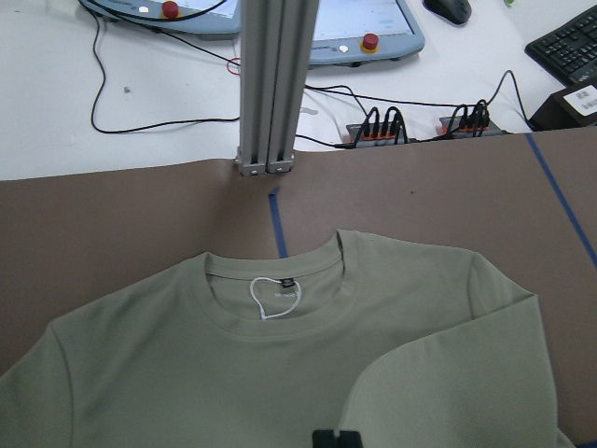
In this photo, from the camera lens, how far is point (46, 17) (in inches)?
30.50

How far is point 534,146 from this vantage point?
0.615 m

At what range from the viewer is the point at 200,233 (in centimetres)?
48.0

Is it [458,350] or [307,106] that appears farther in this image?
[307,106]

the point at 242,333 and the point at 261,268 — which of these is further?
the point at 261,268

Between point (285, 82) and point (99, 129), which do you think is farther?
point (99, 129)

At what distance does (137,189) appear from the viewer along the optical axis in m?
0.500

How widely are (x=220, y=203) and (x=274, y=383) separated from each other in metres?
0.211

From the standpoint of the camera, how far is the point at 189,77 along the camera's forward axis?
744mm

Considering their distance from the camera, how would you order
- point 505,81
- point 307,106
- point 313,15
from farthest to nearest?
point 505,81 → point 307,106 → point 313,15

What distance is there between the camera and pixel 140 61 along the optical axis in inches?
29.48

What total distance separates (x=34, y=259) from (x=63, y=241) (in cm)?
3.3

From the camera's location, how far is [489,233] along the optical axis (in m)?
0.528

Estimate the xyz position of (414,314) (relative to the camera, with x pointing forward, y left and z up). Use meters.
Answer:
(0.462, -0.123, -0.098)

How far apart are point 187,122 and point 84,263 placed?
0.322 m

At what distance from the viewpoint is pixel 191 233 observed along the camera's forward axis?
0.479 metres

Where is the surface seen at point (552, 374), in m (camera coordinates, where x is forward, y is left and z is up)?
(0.441, -0.260, -0.156)

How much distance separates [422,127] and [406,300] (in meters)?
0.386

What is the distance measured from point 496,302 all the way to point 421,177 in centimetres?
17.8

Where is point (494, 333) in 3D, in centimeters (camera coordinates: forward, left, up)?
(45.9, -20.8, -11.8)

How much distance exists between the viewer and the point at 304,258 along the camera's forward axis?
0.480m

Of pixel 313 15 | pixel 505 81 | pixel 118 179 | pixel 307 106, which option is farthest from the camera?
pixel 505 81

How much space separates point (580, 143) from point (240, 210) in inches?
19.99
